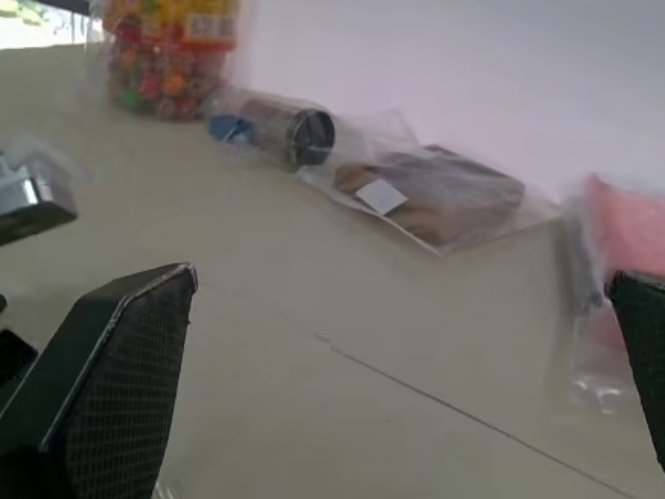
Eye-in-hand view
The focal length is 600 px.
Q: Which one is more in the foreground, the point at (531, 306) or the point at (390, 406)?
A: The point at (390, 406).
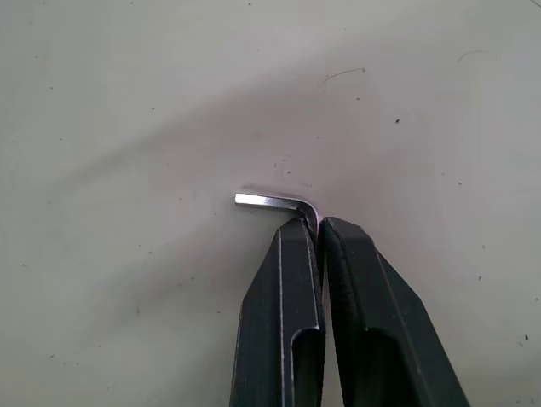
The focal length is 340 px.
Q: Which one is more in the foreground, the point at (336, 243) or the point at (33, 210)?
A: The point at (336, 243).
